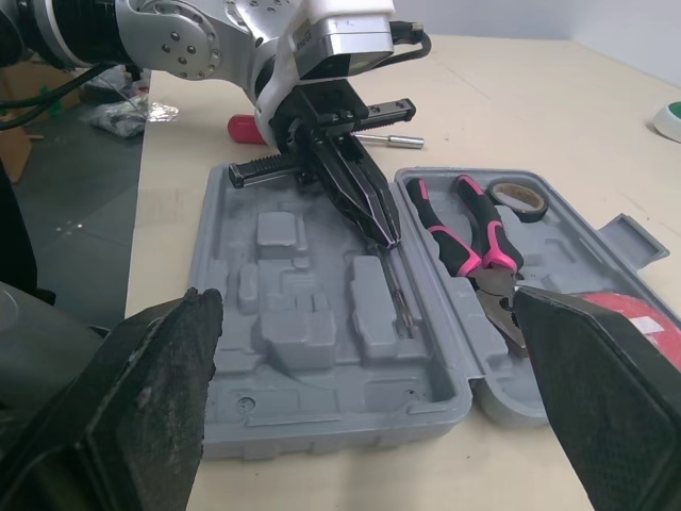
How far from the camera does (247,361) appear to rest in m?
0.181

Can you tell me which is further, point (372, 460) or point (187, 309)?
point (372, 460)

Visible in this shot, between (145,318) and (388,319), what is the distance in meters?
0.140

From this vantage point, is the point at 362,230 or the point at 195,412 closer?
the point at 195,412

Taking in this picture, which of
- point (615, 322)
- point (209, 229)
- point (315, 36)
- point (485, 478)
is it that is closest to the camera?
point (615, 322)

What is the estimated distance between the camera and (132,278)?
222 mm

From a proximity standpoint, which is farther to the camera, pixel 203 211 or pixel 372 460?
pixel 203 211

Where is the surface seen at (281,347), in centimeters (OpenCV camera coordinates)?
(-2.6, 4.0, 17.9)

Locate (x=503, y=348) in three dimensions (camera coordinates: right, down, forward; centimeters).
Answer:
(7.5, 4.3, 19.1)

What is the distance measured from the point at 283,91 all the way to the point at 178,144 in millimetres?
142

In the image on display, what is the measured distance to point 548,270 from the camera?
0.805 feet

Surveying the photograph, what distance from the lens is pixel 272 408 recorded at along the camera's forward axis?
0.167 metres

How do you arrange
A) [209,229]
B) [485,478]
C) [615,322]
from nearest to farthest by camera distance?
[615,322]
[485,478]
[209,229]

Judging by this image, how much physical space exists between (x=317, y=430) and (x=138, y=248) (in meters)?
0.156

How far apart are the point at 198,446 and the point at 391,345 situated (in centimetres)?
12.1

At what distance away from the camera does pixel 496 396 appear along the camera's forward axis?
17.0cm

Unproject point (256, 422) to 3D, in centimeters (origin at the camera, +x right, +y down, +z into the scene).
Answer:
(-3.0, 6.1, 15.0)

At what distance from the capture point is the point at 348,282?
0.220 m

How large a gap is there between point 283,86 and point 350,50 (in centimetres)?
5.8

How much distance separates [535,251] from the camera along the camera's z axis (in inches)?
10.01

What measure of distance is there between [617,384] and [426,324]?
0.135 metres

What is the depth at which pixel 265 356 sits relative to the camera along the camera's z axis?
18.2cm

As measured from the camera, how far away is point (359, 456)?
0.532 feet
